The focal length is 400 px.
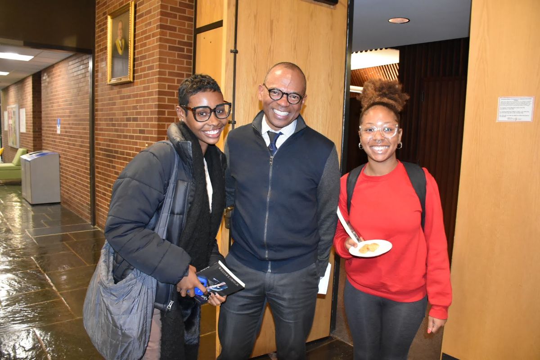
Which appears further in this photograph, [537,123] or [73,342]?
[73,342]

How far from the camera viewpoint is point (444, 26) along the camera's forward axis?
542cm

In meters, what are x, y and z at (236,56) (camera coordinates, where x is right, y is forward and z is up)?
(-0.21, 2.52, 0.77)

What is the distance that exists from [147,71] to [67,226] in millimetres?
3212

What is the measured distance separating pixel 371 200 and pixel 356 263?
31 centimetres

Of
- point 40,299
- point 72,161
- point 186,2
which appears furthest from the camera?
point 72,161

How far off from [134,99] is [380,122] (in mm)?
3889

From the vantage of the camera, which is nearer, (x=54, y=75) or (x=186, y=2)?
(x=186, y=2)

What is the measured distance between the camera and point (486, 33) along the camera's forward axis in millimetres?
2361

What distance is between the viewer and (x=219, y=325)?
6.55 ft

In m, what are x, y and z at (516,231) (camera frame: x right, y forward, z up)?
(1.40, 2.29, -0.29)

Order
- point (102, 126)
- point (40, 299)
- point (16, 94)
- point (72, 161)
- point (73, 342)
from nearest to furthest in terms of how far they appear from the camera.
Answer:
point (73, 342), point (40, 299), point (102, 126), point (72, 161), point (16, 94)

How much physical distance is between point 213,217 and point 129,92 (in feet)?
12.9

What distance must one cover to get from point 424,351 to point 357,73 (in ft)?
25.0

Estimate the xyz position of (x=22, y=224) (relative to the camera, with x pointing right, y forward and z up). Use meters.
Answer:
(-3.96, 6.45, -0.72)

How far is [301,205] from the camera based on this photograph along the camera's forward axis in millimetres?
1905

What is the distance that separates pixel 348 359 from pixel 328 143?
1.79 meters

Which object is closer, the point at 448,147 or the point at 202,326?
the point at 202,326

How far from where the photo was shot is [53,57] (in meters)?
8.01

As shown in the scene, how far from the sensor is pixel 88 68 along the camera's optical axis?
6.53 m

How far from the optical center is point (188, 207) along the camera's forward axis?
1.59m

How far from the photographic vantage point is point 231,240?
266cm

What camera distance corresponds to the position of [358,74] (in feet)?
31.6
